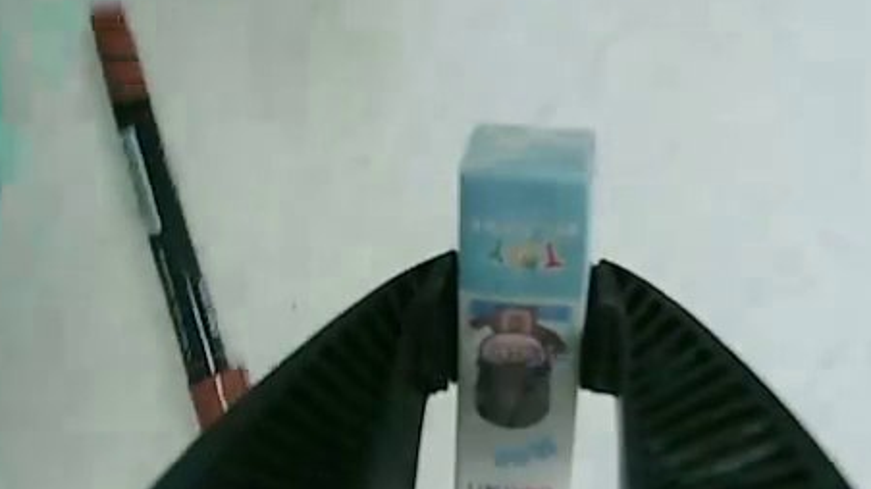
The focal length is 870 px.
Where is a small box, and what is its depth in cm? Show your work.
Location: (523, 251)
Opposite edges: (460, 341), (579, 346)
Size in the image = sqrt((579 - 460)^2 + (346 - 341)^2) = 119 px
Real size: about 1.7 cm
Depth = focal length * real size / size in the image = 870 * 1.7 / 119 = 12.4 cm
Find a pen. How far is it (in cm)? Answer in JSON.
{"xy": [214, 384], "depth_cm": 24.0}
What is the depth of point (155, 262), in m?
0.241
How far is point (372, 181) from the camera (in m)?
0.255
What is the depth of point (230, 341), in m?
0.244
